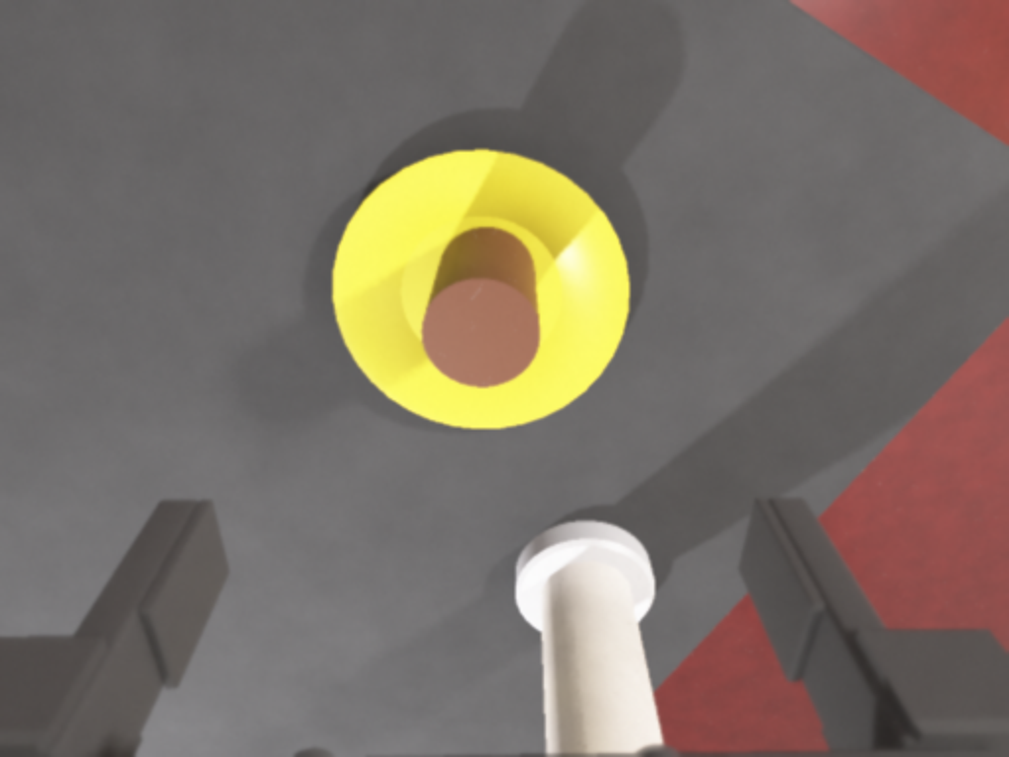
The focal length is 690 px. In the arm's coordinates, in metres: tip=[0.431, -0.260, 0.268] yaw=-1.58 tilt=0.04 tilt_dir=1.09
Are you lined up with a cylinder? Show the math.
Cylinder: at (483, 310)
Where the gripper would land: (502, 193)
Offset right in the image: about -0.007 m
Offset up in the image: about -0.032 m
Image right, in the arm's axes = (cos(yaw), sin(yaw)) = (cos(-1.58), sin(-1.58)) = (-0.009, -1.000)
Image up, in the arm's axes = (-sin(yaw), cos(yaw)) = (1.000, -0.009)
Move = offset right * image right + offset up * image up = -0.007 * (-0.009, -1.000) + (-0.032) * (1.000, -0.009) = (-0.032, 0.007) m
Target = tip + move = (0.431, -0.260) + (-0.032, 0.007) = (0.399, -0.253) m
Distance to move = sqrt((-0.032)^2 + 0.007^2) = 0.033 m
Lined up (within 0.02 m)? 0.033 >= 0.02, so no
